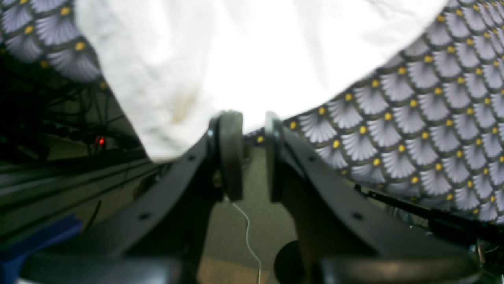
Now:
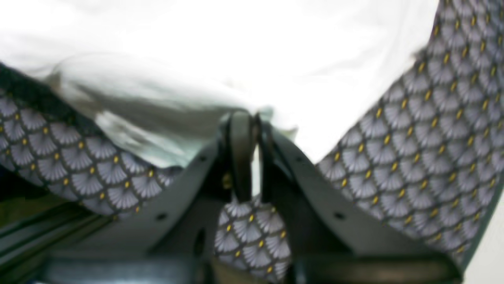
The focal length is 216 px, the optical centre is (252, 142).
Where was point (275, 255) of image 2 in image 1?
[379, 145]
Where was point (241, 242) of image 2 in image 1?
[337, 131]
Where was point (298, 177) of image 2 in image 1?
on the gripper
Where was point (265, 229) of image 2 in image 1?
[365, 112]
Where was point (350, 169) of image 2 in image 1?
[454, 33]
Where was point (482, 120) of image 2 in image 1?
out of view
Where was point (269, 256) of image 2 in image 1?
[373, 148]
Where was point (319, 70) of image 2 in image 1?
out of view
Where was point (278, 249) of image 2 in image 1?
[382, 137]
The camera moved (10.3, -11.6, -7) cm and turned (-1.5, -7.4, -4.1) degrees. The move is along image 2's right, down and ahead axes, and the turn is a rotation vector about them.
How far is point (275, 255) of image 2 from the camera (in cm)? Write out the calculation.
Match in image 1: (379, 145)
Lens distortion: small
Without the rotation = (379, 145) rotated by (1.5, 7.4, 4.1) degrees = (419, 150)
Shift in x = 419 - 275 = 144 px
Pixels from centre = 419 - 252 = 167 px
Depth = (focal length × move right - pixels from centre × move ahead) / shift = (216 × 10.3 - 167 × (-7)) / 144 = (2224.8 - (-1169)) / 144 = 3393.8 / 144 = 23.6 cm
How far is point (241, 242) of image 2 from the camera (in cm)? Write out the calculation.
Match in image 1: (337, 131)
Lens distortion: small
Without the rotation = (337, 131) rotated by (1.5, 7.4, 4.1) degrees = (372, 132)
Shift in x = 372 - 241 = 131 px
Pixels from centre = 372 - 252 = 120 px
Depth = (focal length × move right - pixels from centre × move ahead) / shift = (216 × 10.3 - 120 × (-7)) / 131 = (2224.8 - (-840)) / 131 = 3064.8 / 131 = 23.4 cm
